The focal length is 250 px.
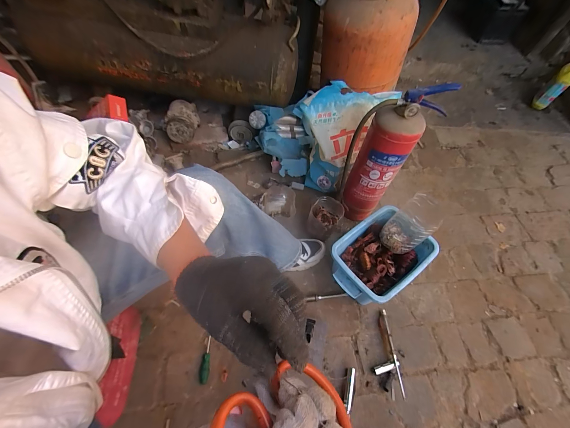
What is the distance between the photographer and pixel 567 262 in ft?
2.71

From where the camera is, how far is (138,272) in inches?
15.84

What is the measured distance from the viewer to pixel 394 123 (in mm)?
603

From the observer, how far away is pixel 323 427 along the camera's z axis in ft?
0.61

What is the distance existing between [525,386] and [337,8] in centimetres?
121.0

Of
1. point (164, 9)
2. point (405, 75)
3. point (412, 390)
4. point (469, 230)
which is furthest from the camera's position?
point (405, 75)

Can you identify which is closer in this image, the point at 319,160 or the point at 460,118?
the point at 319,160

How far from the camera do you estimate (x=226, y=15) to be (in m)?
0.85

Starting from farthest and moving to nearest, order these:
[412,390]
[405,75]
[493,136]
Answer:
[405,75] > [493,136] > [412,390]

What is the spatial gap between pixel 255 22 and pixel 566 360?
4.518ft

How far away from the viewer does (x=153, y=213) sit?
0.30m

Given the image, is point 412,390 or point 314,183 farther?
point 314,183

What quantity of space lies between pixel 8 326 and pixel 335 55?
40.32 inches

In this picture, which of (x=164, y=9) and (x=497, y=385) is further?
(x=164, y=9)

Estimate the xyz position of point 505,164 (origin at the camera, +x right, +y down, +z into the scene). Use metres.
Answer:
(0.924, -0.205, 1.052)

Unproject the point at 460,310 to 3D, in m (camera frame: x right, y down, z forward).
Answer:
(0.528, 0.291, 0.755)

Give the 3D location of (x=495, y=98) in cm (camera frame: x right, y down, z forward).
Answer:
(104.5, -57.3, 124.8)

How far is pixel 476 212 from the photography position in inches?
36.71

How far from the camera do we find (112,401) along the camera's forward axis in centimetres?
52.3

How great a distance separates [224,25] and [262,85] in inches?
8.58

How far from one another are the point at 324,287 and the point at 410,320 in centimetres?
26.1

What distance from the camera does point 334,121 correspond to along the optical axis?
0.76 metres

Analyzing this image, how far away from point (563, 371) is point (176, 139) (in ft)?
4.75
